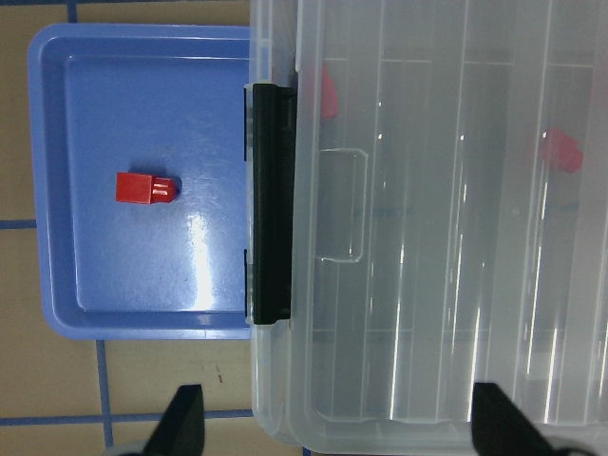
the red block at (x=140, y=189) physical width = 3.1 centimeters
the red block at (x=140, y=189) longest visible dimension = 6.0 centimeters
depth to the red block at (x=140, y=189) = 45.9 centimeters
